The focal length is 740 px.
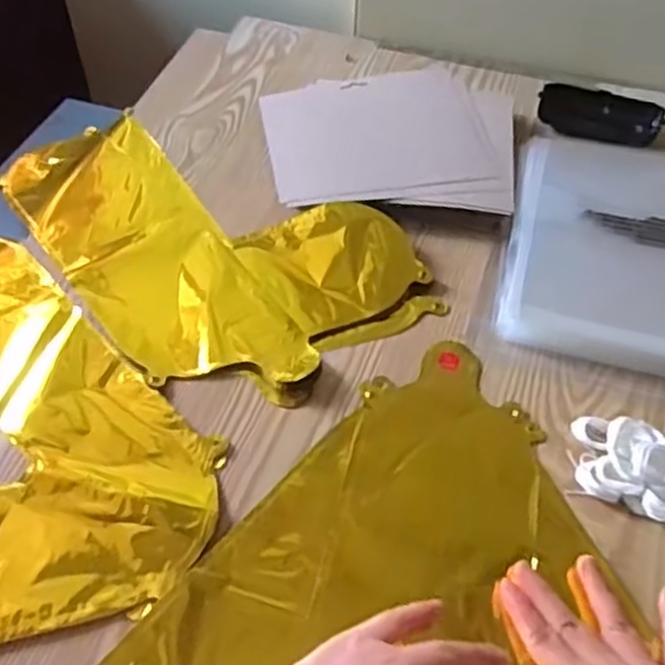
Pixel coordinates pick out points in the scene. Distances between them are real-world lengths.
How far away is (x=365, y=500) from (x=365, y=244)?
222 mm

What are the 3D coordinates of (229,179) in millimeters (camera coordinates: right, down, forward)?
(-100, -149, 700)

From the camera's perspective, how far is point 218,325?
581 mm

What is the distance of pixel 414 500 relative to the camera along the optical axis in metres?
0.507

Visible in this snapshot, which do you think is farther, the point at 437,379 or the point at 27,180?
the point at 27,180

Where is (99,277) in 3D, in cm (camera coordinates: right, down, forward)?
(-20.0, -4.8, 61.4)

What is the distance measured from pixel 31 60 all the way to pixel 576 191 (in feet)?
3.091

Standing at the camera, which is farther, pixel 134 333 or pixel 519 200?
pixel 519 200

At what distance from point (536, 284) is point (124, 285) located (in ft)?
1.086

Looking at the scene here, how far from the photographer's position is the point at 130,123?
0.755 metres

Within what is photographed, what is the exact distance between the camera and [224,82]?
0.798 metres

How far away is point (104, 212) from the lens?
666mm

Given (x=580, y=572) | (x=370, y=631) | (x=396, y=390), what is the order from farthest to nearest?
(x=396, y=390), (x=580, y=572), (x=370, y=631)

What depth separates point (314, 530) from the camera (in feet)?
1.620

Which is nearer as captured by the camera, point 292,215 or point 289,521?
point 289,521

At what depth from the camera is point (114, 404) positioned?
0.535m

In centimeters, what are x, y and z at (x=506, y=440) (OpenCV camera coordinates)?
(11.6, 7.2, 53.5)

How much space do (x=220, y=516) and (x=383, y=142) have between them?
386mm

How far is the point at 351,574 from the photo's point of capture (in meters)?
0.481

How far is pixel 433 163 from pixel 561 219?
0.406ft

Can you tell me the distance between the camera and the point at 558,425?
21.49 inches

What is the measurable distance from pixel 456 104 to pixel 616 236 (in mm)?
210

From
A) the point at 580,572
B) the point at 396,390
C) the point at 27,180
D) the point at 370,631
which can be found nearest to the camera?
the point at 370,631
